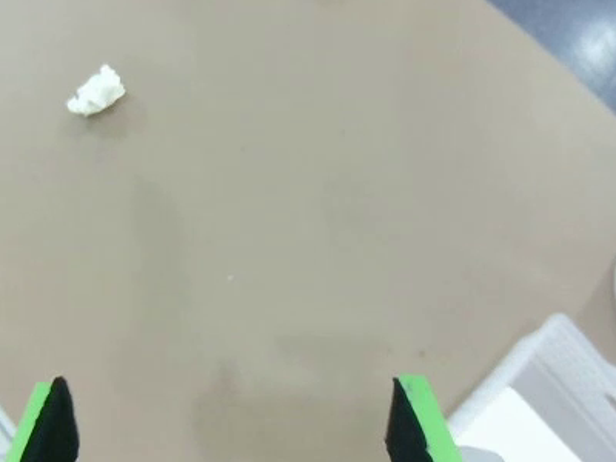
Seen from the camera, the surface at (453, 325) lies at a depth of 437 millimetres.
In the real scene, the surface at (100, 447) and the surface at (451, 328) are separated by 300 millimetres, point to point.
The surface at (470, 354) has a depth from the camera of 432 millimetres.
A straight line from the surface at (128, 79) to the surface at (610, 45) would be 1591 millimetres long.
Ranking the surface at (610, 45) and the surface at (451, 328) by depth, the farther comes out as the surface at (610, 45).
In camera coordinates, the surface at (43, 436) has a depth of 104 millimetres.
